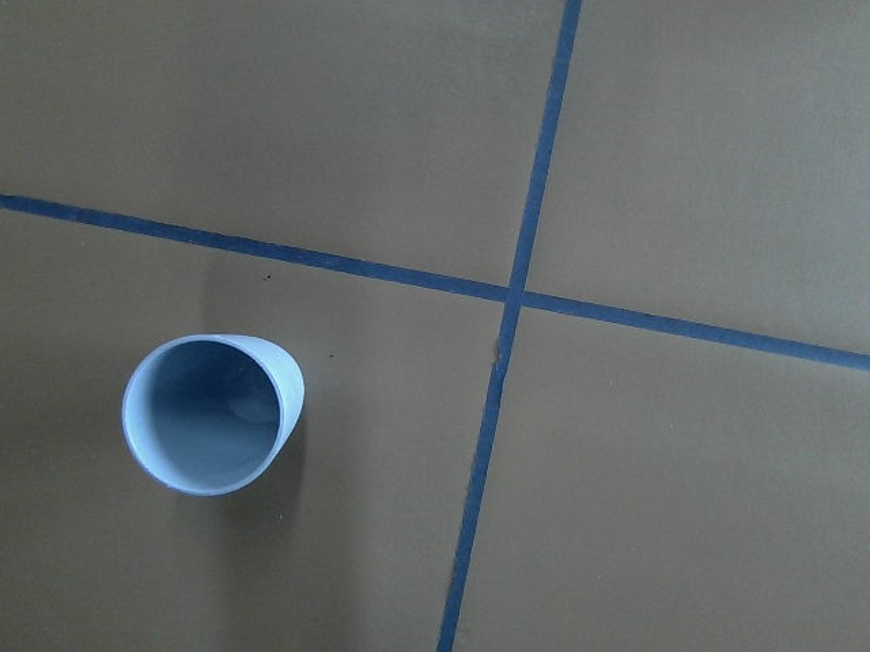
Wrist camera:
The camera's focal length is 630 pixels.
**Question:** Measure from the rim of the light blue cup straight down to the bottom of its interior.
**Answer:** roughly 4.1 in

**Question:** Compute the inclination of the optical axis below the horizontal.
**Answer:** roughly 87°

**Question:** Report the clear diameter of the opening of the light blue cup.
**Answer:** roughly 2.8 in

